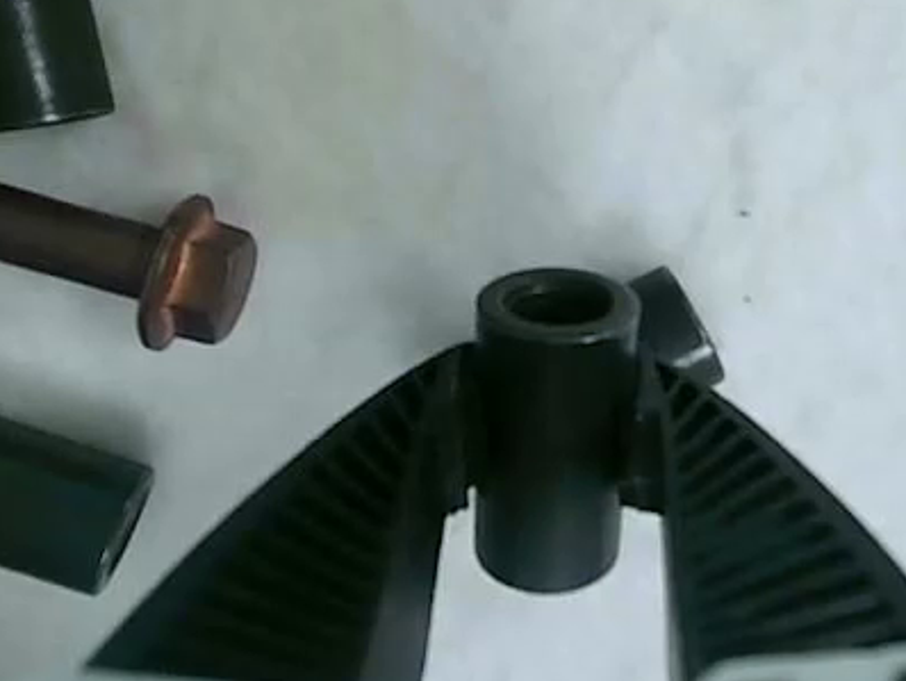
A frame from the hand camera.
**Question:** Let me know whether the upright sleeve exceeds 4 centimetres in width. Return a boolean.
**Answer:** false

**Question:** Compute the real length of the upright sleeve.
**Answer:** 4 centimetres

**Question:** Estimate depth: the upright sleeve.
**Answer:** 12 centimetres

